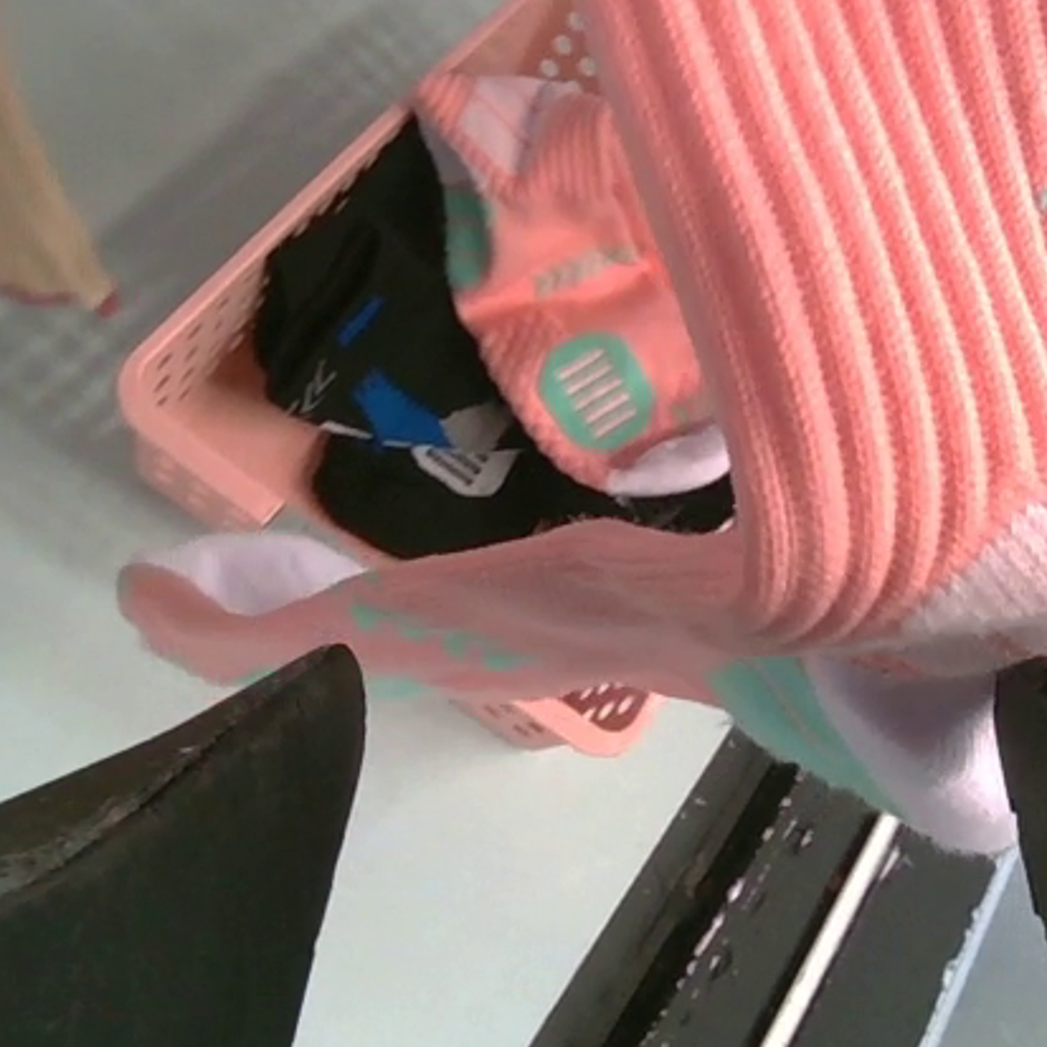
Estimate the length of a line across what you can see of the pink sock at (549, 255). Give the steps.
Real size ≈ 17.1 cm
Endpoints: (486, 77), (634, 493)
Apparent size = sqrt((634 - 486)^2 + (493 - 77)^2) = 442 px
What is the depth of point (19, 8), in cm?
44.4
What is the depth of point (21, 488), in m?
0.391
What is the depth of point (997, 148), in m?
0.090
